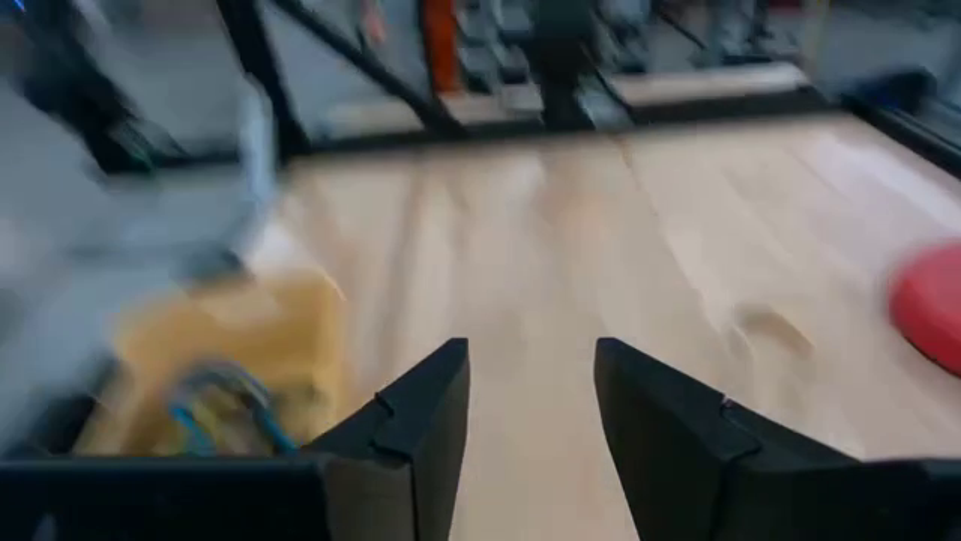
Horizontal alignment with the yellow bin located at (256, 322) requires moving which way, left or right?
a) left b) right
a
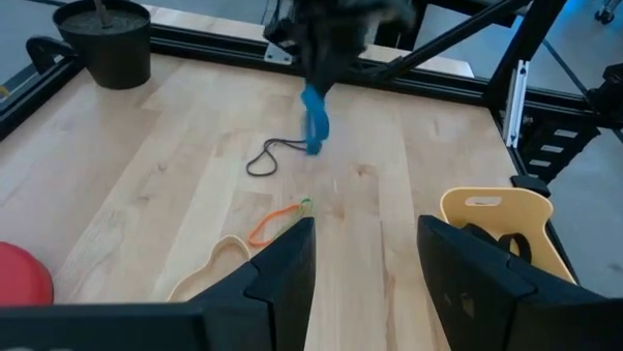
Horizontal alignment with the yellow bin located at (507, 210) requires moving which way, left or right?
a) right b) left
a
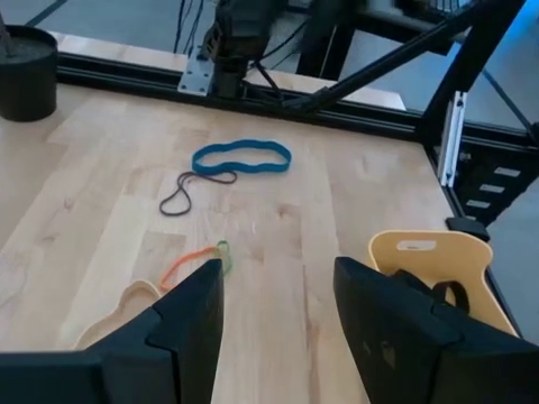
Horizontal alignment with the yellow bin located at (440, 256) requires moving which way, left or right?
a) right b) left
a
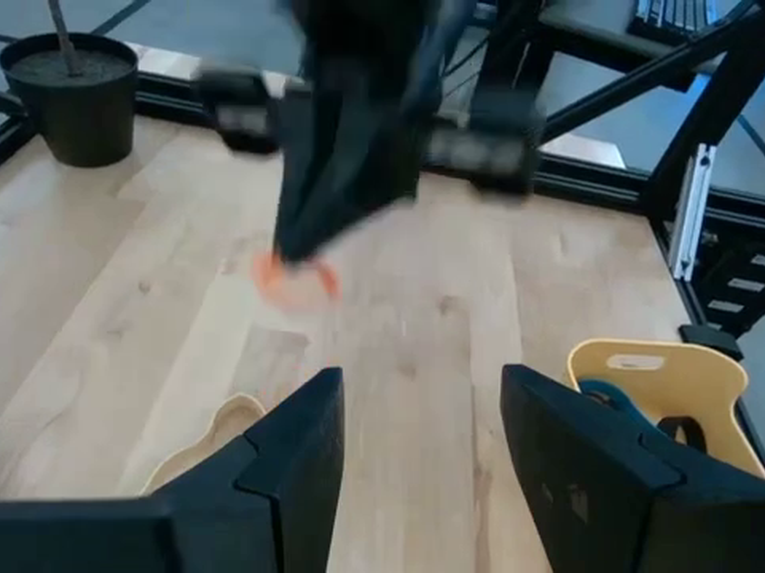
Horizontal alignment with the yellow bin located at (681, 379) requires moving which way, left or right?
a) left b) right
b
